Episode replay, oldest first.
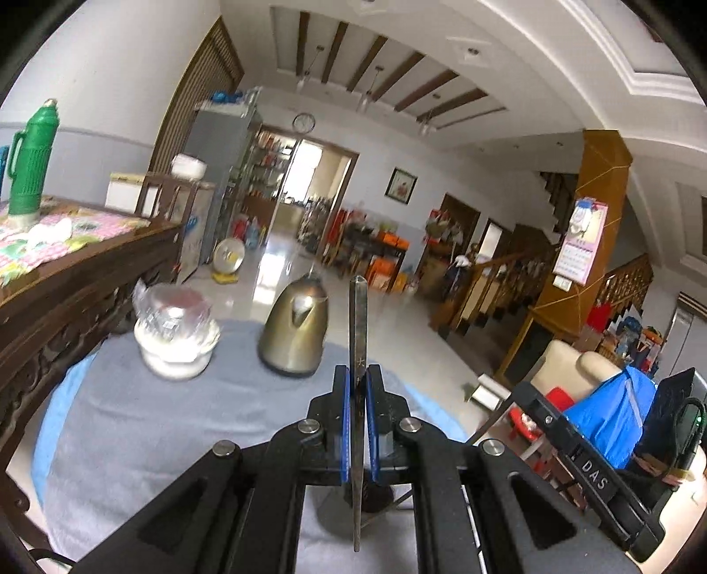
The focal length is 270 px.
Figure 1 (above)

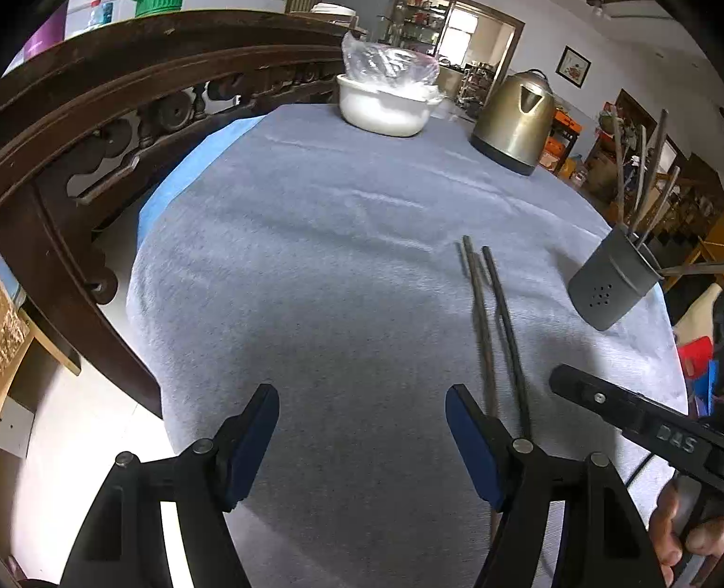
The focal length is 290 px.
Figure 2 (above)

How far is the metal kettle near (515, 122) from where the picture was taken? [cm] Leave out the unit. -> 42
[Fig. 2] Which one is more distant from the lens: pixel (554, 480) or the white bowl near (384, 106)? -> white bowl near (384, 106)
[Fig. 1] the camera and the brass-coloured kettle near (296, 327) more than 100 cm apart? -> no
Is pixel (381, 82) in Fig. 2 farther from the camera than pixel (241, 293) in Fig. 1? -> no
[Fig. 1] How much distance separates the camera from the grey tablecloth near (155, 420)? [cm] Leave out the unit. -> 33
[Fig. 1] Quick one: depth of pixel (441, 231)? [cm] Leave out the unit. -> 490
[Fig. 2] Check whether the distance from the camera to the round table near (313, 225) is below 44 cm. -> yes
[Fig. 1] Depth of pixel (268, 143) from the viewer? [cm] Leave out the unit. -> 379
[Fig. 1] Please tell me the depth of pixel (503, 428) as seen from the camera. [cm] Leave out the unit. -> 164
